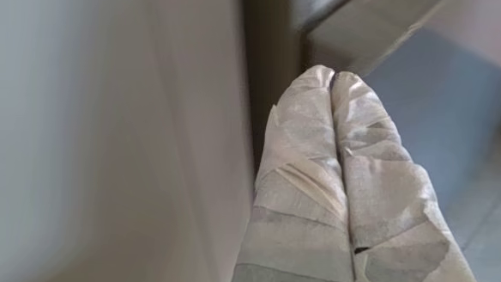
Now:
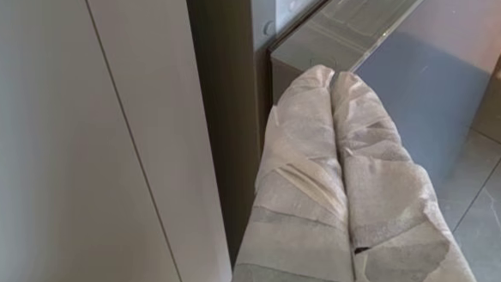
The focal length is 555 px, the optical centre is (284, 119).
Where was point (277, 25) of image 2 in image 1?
[316, 7]
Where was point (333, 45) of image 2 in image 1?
[372, 28]
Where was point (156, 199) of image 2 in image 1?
[193, 168]
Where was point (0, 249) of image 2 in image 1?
[51, 200]
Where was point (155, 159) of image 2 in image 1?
[195, 129]
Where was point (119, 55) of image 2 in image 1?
[170, 23]
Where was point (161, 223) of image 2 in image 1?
[196, 194]
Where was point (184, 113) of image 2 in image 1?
[224, 86]
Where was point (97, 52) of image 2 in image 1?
[151, 18]
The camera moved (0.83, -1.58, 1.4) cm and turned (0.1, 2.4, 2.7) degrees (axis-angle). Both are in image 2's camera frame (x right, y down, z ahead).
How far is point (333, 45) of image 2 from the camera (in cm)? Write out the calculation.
In image 1: (372, 28)
Lens distortion: small
Corrected for the turn = (372, 28) rotated by (-0.1, -2.4, -2.7) degrees = (344, 26)
Parallax in y = 26 - 45 = -19 px
Pixels from centre = 26 - 119 = -93 px
Depth = (focal length · move down - pixels from centre · move ahead) / parallax = (555 · (-1.58) - (-93) · 1.4) / (-19) = (-876.9 - (-130.2)) / (-19) = -746.7 / (-19) = 39.3 cm
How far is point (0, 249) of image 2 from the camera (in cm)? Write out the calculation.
In image 1: (51, 200)
Lens distortion: small
Corrected for the turn = (51, 200) rotated by (-0.1, -2.4, -2.7) degrees = (27, 214)
Parallax in y = 214 - 249 = -35 px
Pixels from centre = 214 - 119 = 95 px
Depth = (focal length · move down - pixels from centre · move ahead) / parallax = (555 · (-1.58) - 95 · 1.4) / (-35) = (-876.9 - 133) / (-35) = -1009.9 / (-35) = 28.9 cm
